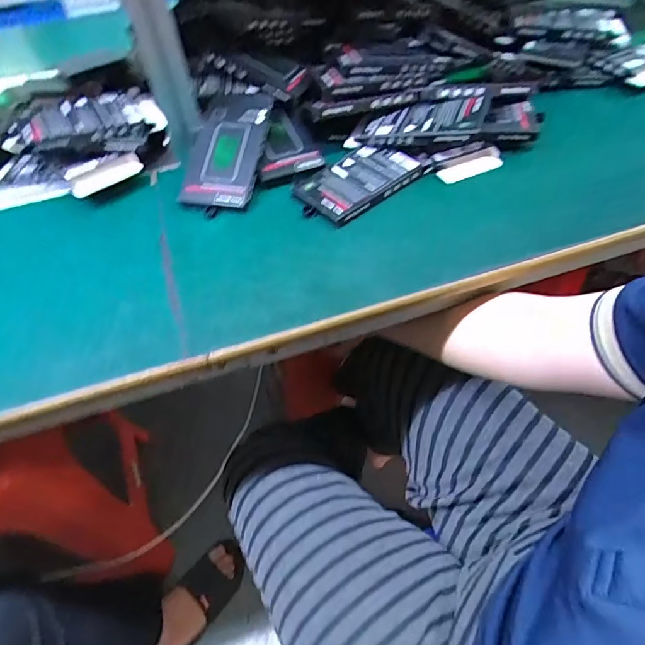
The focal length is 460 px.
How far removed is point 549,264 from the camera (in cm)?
44.1

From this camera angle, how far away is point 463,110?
51.0 cm

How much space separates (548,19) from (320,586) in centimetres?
75.0

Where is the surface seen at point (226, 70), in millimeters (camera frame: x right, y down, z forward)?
(-117, -307, 560)

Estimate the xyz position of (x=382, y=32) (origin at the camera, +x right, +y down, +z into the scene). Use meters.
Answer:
(0.077, -0.375, 0.596)

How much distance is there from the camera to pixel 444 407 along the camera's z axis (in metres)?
0.523

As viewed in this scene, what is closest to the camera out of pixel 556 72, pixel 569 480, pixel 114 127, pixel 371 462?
pixel 569 480

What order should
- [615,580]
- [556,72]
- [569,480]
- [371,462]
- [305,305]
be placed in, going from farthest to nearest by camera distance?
[371,462], [556,72], [569,480], [305,305], [615,580]

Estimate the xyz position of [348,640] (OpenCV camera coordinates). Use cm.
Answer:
(2.2, 27.7, 40.1)

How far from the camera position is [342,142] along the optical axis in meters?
0.570

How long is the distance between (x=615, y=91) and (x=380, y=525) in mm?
620

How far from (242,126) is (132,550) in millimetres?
739

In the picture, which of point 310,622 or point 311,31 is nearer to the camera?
point 310,622

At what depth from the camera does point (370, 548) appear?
46.4 cm

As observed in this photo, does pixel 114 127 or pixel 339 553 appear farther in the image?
pixel 114 127

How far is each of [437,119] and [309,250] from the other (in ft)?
0.707

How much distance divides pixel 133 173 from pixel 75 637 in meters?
0.592

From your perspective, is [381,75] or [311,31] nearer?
[381,75]

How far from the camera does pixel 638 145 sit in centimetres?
67.0

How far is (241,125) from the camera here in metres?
0.526

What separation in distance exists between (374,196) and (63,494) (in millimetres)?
618

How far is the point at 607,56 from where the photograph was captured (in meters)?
0.613

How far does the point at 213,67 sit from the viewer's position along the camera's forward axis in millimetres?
565
